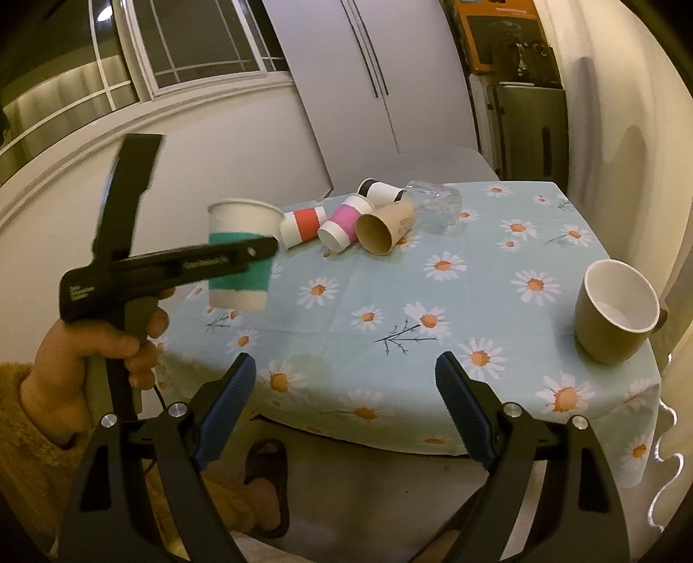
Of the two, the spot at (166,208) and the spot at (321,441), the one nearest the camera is the spot at (321,441).
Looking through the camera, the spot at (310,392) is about 27 cm away.
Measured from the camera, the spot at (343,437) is 33 cm away.
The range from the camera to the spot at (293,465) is 57 cm.
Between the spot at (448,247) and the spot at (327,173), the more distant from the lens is the spot at (327,173).
